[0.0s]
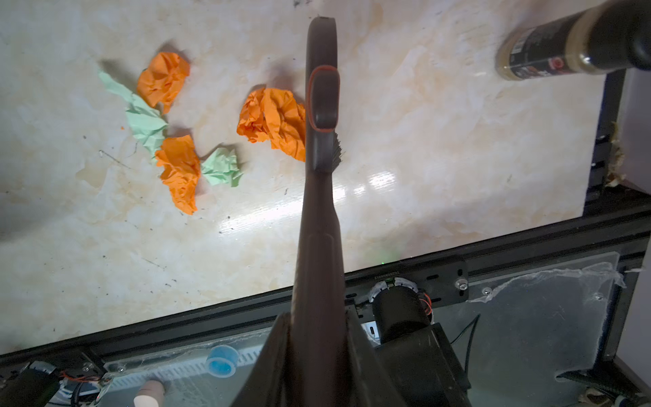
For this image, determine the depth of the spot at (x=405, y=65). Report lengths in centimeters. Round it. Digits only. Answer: 22
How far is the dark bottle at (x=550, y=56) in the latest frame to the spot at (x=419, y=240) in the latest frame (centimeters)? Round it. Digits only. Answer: 20
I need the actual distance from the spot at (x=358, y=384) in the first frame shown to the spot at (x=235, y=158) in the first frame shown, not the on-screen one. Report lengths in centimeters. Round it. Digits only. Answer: 22
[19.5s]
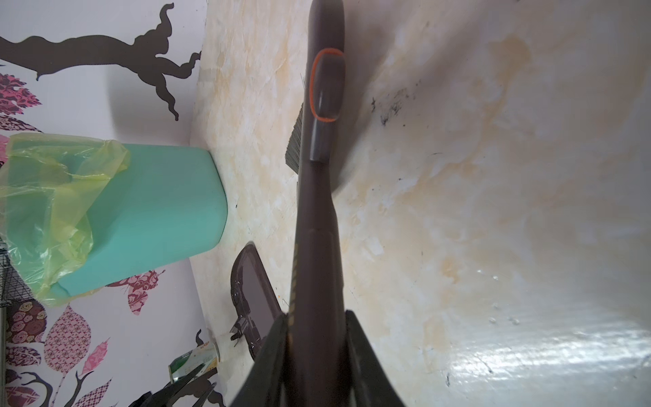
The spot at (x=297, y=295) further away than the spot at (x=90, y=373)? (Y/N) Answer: N
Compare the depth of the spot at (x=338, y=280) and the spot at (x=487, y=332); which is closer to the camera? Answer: spot at (x=338, y=280)
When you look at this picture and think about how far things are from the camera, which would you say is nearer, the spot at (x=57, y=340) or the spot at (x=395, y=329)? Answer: spot at (x=395, y=329)
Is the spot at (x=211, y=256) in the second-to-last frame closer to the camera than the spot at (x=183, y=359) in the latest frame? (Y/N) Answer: Y
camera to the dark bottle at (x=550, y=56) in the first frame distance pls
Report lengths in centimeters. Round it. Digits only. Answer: 17
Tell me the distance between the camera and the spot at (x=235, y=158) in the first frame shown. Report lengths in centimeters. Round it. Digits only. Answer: 25
